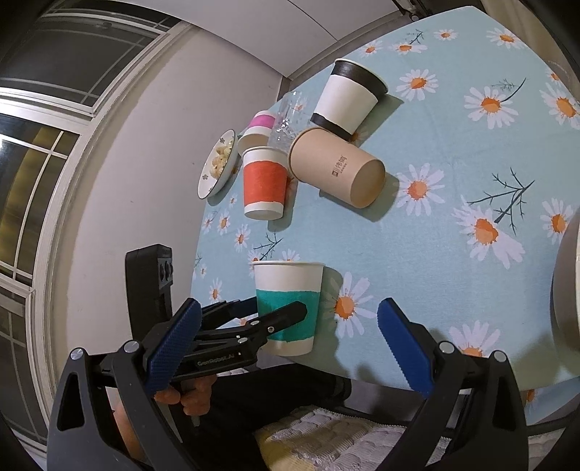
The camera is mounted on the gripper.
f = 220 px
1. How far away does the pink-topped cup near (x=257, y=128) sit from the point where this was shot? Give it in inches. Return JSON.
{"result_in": 13.2}
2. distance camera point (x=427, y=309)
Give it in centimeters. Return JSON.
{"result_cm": 14.8}
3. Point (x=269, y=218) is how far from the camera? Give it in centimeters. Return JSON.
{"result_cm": 31.8}
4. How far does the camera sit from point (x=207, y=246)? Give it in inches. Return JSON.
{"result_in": 20.8}
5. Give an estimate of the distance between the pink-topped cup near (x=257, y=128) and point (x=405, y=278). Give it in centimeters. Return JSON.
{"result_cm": 31.3}
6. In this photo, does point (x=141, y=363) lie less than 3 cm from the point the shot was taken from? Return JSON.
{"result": false}
